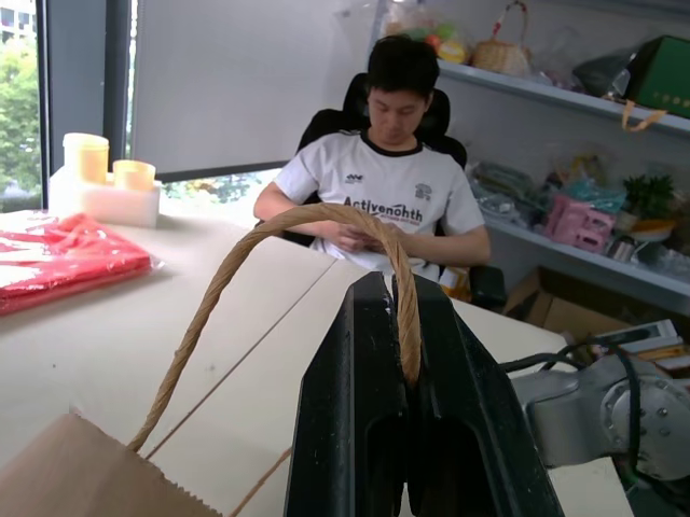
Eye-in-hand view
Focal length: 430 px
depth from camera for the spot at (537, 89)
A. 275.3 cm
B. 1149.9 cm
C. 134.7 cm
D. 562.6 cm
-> C
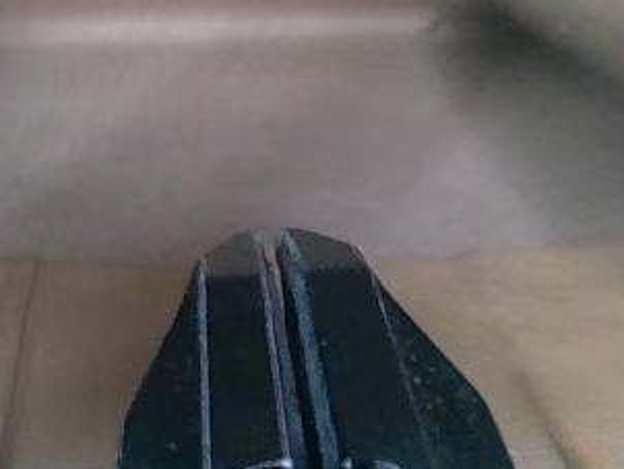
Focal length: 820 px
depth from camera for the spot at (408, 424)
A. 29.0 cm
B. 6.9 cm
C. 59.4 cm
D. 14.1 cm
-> B
